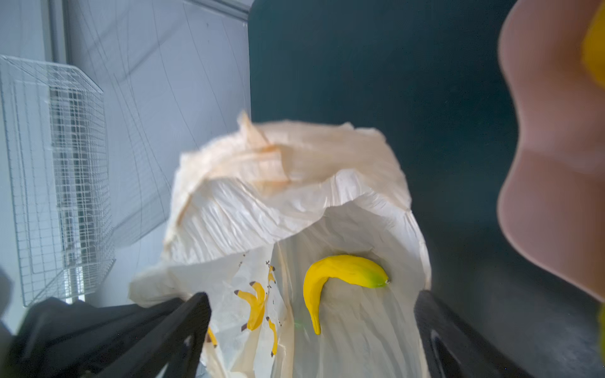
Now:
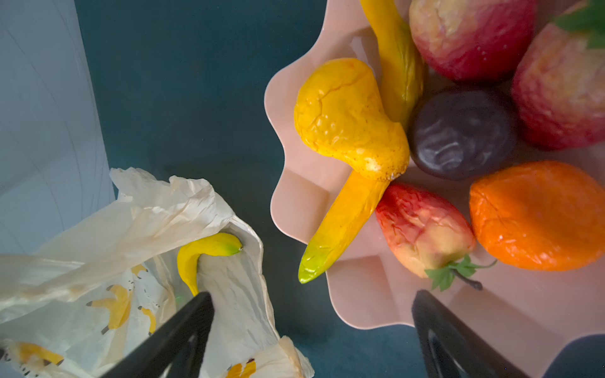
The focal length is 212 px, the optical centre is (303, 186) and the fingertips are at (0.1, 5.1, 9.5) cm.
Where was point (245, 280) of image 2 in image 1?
[386, 329]
